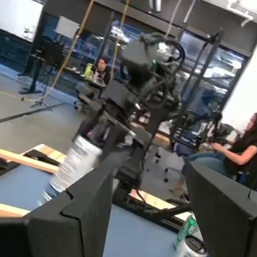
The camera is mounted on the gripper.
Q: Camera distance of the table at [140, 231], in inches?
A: About 27.6 inches.
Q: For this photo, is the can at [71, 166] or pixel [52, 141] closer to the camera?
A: The can at [71, 166].
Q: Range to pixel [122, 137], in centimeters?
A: About 45.1 centimeters.
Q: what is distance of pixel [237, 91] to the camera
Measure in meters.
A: About 3.602 meters.
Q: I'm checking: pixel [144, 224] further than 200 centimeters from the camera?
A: No.
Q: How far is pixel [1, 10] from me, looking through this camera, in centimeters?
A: About 356.5 centimeters.
